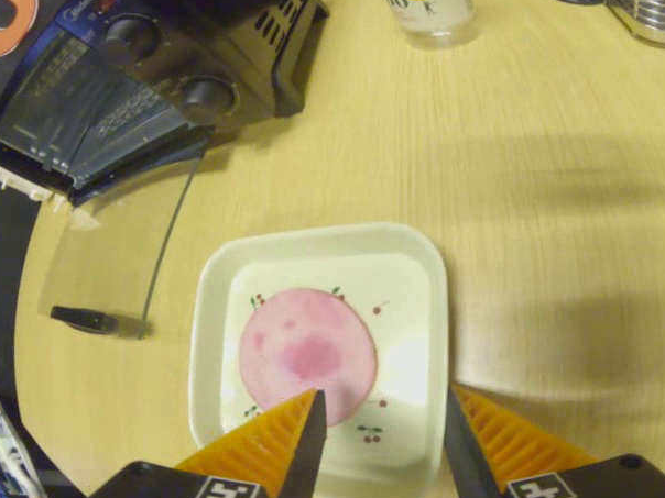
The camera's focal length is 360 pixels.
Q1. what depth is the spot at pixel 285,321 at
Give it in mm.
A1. The spot at pixel 285,321 is at a depth of 178 mm.

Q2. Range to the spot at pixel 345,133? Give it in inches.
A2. Looking through the camera, the spot at pixel 345,133 is about 9.2 in away.

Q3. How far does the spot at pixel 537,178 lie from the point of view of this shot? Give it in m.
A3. From the viewpoint of this photo, the spot at pixel 537,178 is 0.160 m away.

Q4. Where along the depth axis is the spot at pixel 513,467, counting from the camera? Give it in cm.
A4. Along the camera's viewing axis, the spot at pixel 513,467 is 7.3 cm out.

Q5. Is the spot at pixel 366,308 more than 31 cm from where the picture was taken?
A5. no

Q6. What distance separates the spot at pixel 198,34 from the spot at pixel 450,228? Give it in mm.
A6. The distance of the spot at pixel 198,34 from the spot at pixel 450,228 is about 196 mm.

